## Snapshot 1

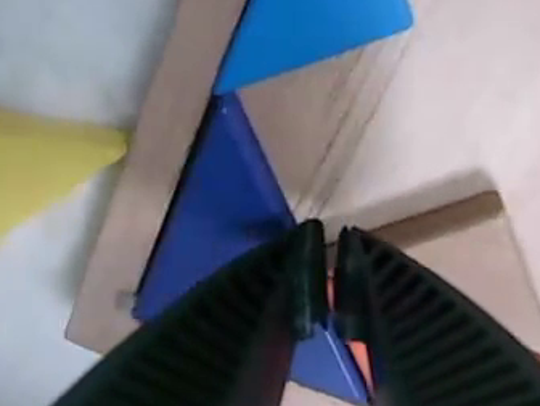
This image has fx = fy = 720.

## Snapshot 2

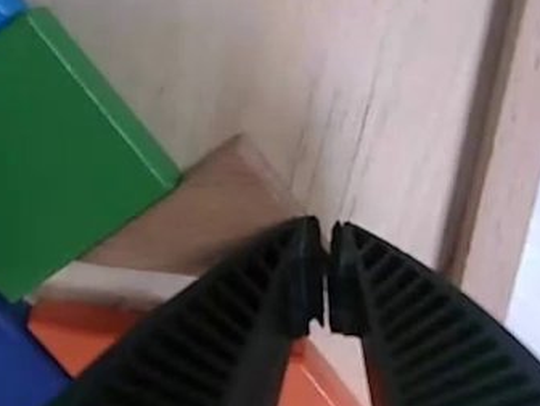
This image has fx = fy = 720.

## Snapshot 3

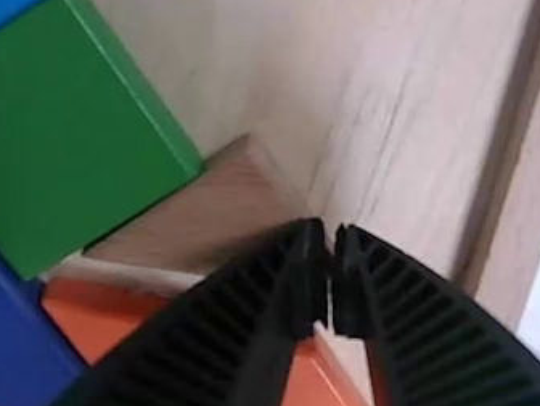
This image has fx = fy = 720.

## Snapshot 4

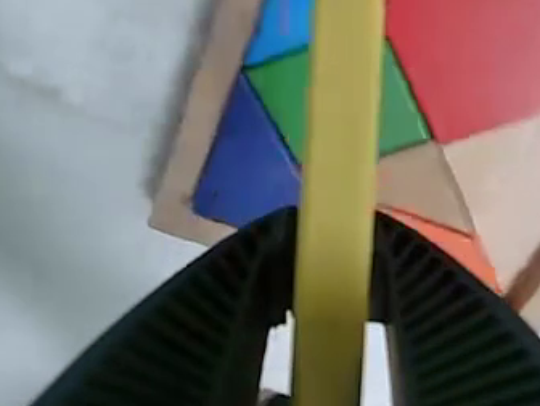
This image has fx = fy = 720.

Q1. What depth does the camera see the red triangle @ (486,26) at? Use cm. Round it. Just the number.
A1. 16

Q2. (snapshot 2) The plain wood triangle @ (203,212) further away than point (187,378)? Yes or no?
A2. Yes

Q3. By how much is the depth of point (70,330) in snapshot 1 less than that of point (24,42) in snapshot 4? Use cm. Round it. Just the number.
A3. 4

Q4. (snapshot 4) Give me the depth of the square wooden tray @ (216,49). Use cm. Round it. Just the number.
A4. 17

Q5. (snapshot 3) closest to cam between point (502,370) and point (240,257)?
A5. point (502,370)

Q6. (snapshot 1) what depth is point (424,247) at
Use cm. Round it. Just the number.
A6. 13

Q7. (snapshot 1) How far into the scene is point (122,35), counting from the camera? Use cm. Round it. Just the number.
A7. 13

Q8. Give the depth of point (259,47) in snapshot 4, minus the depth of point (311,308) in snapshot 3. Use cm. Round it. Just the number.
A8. 5

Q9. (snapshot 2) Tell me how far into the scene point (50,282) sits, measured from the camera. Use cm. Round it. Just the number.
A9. 13

